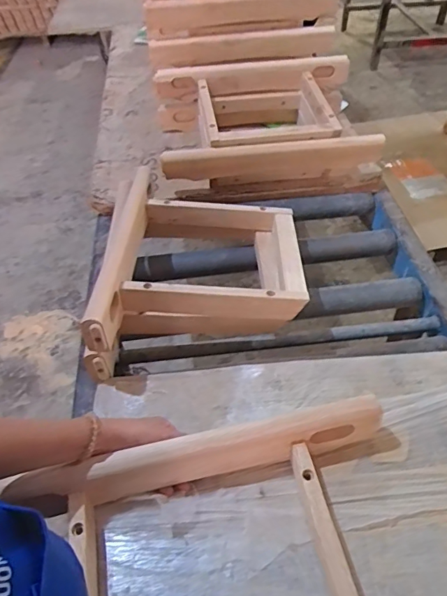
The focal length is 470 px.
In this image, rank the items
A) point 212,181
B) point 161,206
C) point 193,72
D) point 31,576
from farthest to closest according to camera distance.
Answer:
1. point 193,72
2. point 212,181
3. point 161,206
4. point 31,576

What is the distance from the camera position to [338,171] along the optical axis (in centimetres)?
108.5

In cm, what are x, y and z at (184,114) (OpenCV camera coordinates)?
(-10.1, -47.7, 121.3)

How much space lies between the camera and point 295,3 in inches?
47.48

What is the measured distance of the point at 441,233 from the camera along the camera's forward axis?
1.797 m

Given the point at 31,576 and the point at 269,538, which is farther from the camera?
the point at 269,538

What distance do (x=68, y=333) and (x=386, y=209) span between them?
115.2cm

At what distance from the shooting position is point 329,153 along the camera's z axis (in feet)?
3.397

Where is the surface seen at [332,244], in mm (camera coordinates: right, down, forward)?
(227, -111, 970)

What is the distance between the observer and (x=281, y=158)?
1.023 meters

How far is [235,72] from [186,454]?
0.952 meters

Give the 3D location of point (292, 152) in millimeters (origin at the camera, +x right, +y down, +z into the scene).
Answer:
(150, -318, 1019)

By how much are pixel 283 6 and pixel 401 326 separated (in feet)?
2.907

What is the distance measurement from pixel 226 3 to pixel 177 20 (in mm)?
130

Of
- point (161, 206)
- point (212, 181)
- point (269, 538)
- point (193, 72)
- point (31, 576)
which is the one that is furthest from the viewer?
point (193, 72)

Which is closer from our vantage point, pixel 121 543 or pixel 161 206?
pixel 121 543

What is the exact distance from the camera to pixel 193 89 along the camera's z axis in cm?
117.4

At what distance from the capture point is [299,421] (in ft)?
1.855

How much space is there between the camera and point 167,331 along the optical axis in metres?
0.783

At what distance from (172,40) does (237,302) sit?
2.781 feet

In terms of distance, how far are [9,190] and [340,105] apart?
1.591m

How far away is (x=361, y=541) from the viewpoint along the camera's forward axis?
0.535 meters
